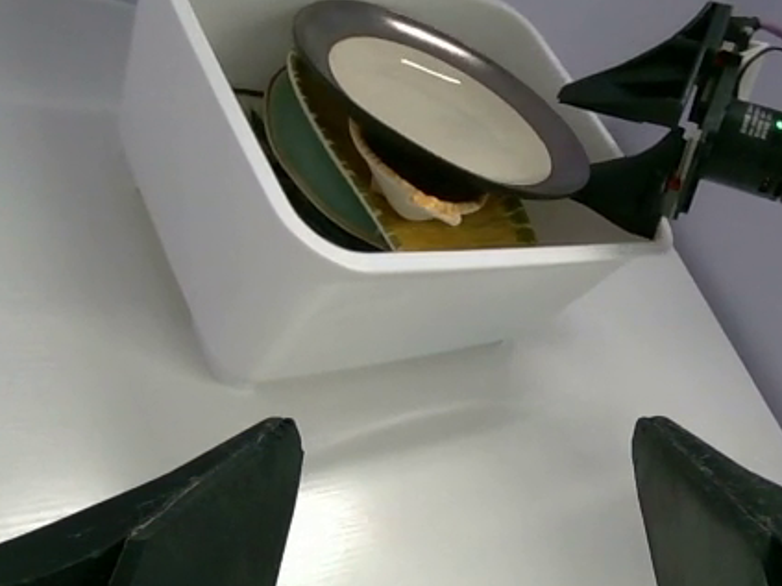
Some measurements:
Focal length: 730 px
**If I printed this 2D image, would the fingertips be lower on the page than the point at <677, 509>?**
No.

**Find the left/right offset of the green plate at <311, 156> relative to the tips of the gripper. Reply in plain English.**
Roughly 4.2 inches to the left for the green plate at <311, 156>.

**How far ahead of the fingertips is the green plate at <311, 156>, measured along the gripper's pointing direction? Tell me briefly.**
12.0 inches forward.

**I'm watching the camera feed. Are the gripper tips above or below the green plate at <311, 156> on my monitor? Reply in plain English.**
In the picture, the gripper tips are below the green plate at <311, 156>.

